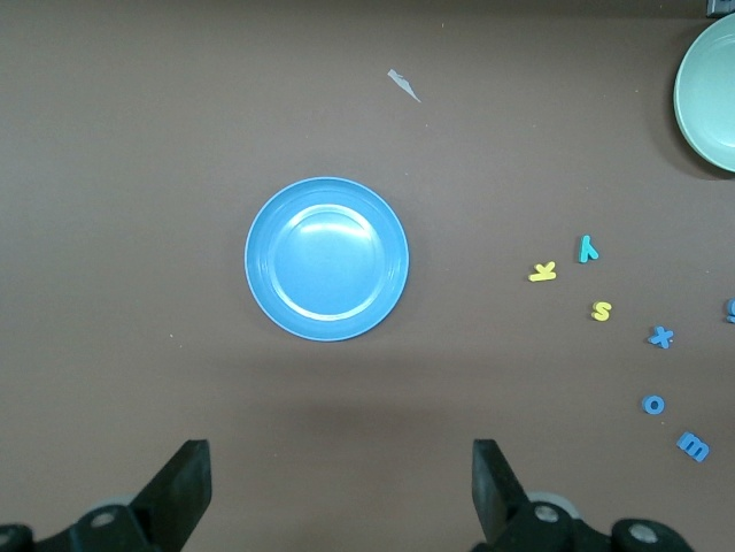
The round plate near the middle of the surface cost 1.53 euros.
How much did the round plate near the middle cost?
1.53 euros
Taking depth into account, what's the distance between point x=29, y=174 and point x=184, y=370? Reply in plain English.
Somewhere around 312 millimeters.
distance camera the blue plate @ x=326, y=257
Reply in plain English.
556 millimeters.
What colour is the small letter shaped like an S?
Yellow
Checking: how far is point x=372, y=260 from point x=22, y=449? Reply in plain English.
I'd say 511 millimeters.
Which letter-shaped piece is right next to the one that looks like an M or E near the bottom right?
The ring-shaped O piece is next to it.
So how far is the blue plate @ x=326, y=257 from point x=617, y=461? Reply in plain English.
~464 millimeters
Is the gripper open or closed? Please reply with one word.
Open
